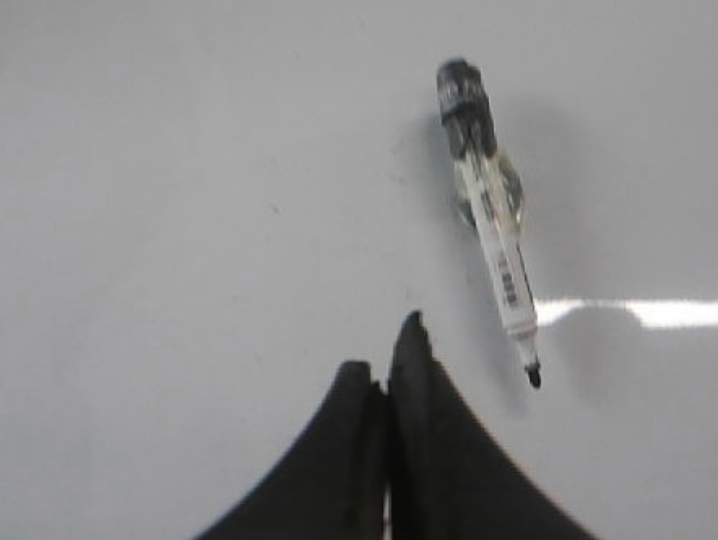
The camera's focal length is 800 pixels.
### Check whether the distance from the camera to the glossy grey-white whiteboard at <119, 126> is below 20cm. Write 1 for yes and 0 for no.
0

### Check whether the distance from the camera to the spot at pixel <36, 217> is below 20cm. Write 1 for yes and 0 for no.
0

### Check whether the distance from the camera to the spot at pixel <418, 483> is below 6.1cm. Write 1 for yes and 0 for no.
0

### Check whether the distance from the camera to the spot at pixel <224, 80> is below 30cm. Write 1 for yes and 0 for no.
0

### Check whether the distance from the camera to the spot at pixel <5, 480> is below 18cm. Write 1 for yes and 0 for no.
0

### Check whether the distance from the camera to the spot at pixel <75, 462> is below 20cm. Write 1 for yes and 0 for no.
0

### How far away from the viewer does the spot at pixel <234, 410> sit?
35.8cm

